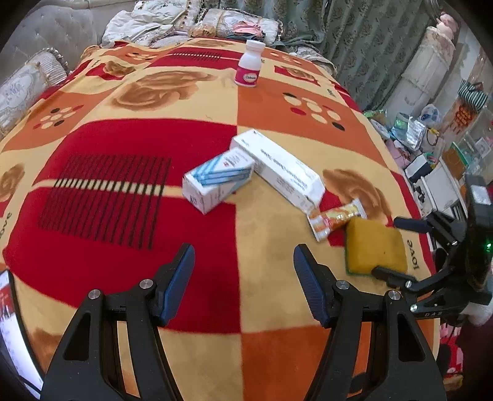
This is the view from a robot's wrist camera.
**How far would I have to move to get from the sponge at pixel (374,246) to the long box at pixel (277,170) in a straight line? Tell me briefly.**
roughly 5.5 in

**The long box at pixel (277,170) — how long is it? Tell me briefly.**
Roughly 4.9 in at its longest.

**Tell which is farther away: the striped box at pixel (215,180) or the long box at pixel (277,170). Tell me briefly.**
the long box

